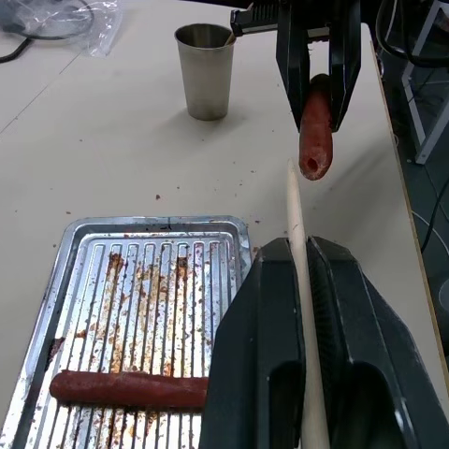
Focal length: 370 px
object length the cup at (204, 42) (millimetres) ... 99
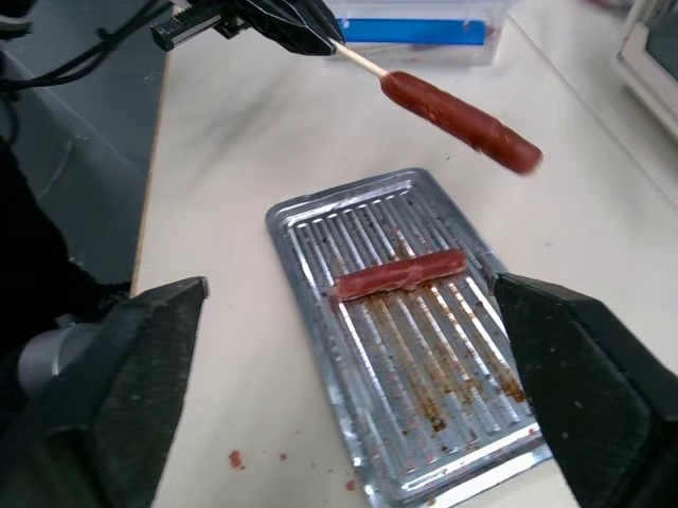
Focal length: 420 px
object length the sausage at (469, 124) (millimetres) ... 101
